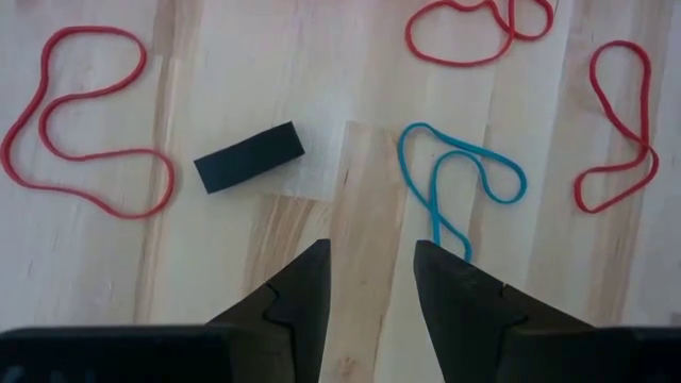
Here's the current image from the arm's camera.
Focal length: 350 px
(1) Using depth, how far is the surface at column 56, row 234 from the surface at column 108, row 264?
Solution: 3.0 centimetres.
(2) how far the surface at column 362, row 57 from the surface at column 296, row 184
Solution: 8.3 centimetres.
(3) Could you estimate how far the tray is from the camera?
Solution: I can't see the tray here.
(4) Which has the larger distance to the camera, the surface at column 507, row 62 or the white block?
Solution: I don't see any white block in this image.
